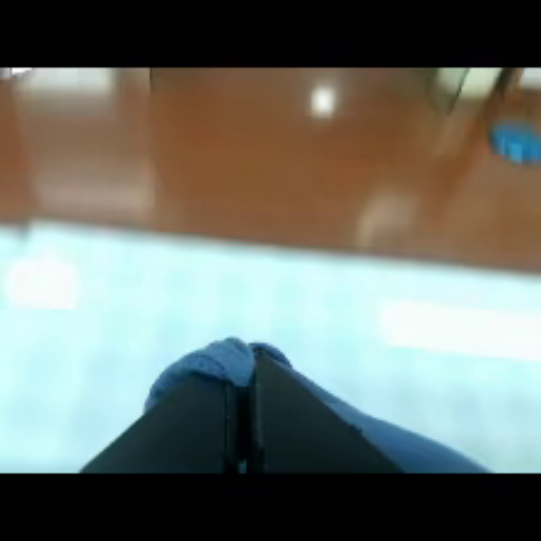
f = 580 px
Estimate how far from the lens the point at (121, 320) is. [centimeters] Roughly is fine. 77 cm.
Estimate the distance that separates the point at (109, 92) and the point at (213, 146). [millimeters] 243 mm.
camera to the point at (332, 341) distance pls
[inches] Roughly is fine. 31 in.
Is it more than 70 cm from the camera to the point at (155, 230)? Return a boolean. True
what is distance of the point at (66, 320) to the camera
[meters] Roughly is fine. 0.76 m.
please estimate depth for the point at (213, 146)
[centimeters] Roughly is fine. 103 cm.
